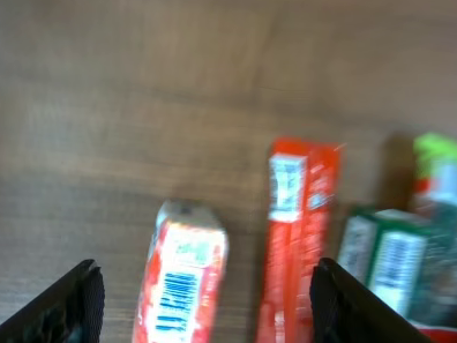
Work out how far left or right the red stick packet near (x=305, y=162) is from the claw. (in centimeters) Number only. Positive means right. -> +5.0
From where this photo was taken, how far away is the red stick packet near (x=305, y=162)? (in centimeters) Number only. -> 19.6
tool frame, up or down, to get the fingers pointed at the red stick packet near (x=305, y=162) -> down
